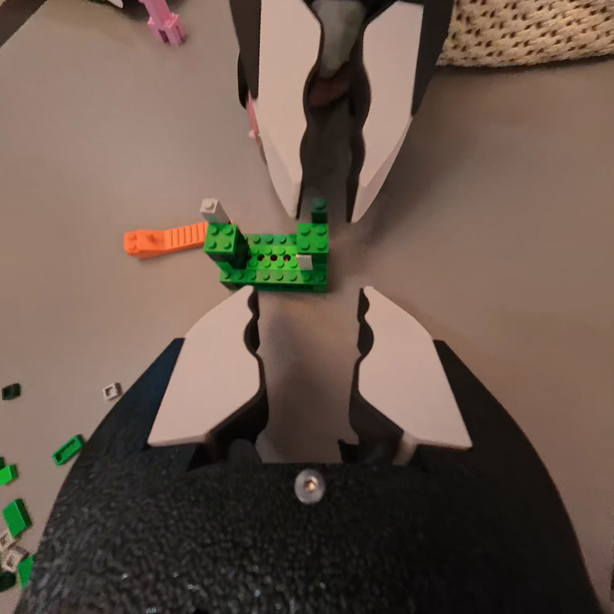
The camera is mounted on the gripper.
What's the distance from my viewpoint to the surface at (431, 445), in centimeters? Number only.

6.1

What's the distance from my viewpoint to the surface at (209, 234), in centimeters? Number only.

13.6

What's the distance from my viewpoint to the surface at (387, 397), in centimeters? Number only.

7.1

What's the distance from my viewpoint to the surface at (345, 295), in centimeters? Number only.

16.2

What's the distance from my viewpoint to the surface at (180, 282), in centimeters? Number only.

17.3

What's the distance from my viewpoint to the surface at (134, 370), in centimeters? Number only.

15.9

